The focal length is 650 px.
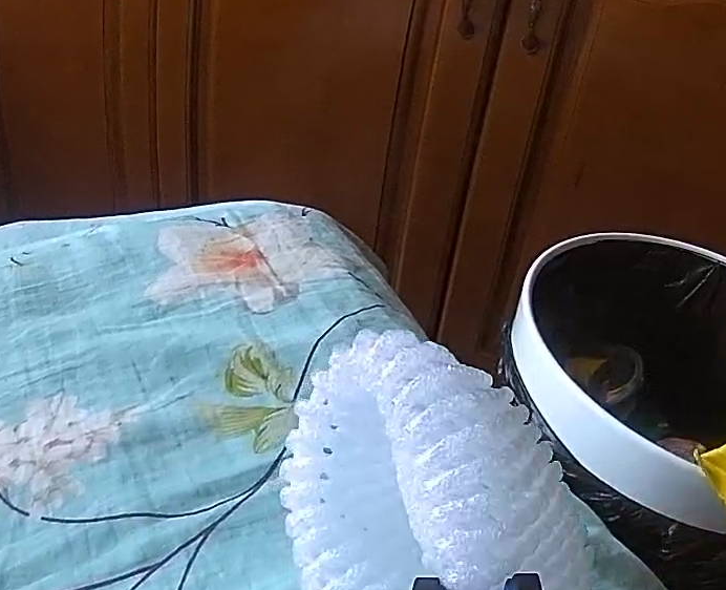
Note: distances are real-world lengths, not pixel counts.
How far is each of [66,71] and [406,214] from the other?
1.913ft

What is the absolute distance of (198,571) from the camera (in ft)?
0.627

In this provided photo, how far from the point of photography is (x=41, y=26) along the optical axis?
86.2 cm

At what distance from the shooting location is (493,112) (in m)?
0.709

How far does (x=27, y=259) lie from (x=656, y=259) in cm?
37.0

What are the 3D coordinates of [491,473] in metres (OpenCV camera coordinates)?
(0.025, 0.035, 0.122)

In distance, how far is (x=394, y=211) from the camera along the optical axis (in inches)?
32.41

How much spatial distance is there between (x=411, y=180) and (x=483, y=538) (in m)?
0.706

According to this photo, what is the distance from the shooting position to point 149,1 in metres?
0.785

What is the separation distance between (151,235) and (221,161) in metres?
0.548

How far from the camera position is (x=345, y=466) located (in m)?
0.127

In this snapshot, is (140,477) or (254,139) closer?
(140,477)

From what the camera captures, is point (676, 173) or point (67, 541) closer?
point (67, 541)

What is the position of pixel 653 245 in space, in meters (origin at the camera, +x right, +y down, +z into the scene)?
(0.172, -0.035, 0.364)

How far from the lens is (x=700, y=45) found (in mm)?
581

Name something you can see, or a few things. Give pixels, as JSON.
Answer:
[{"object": "white foam net sleeve", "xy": [435, 469]}]

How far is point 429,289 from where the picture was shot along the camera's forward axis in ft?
2.830

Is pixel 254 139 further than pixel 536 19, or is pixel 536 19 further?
pixel 254 139
